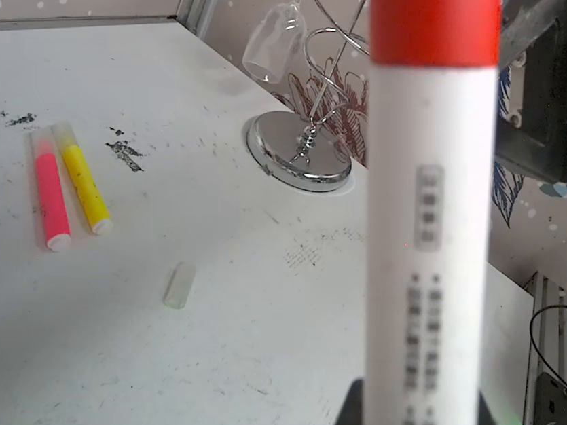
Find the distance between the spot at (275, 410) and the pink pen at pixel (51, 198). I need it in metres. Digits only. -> 0.244
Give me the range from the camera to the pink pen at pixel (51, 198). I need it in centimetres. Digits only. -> 44.5
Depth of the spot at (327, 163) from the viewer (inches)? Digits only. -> 25.2
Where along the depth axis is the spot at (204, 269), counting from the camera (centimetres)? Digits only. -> 46.4
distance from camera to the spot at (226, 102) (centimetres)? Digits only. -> 68.3
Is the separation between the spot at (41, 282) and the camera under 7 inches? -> no
